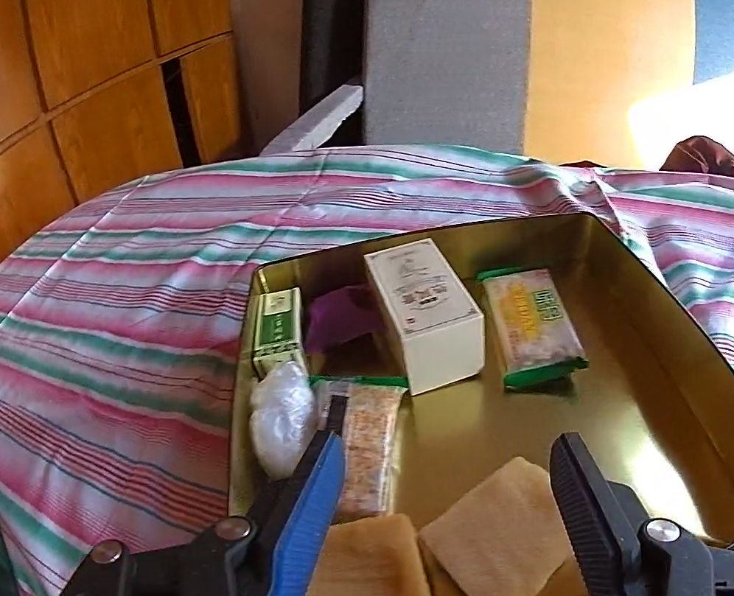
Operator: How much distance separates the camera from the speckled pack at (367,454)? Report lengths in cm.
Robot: Depth: 22.9 cm.
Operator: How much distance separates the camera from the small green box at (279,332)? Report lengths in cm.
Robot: Depth: 30.7 cm.
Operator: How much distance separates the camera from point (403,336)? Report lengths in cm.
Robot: Depth: 25.9 cm.
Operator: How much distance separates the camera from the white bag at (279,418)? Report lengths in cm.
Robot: Depth: 24.4 cm.
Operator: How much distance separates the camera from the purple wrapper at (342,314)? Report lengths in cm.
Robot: Depth: 31.5 cm.
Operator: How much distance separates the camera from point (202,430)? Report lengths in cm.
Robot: Depth: 28.9 cm.
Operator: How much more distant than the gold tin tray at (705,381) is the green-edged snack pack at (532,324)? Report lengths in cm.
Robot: Depth difference is 7.4 cm.
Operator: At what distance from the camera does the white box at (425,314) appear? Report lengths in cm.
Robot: It's roughly 27.0 cm from the lens.
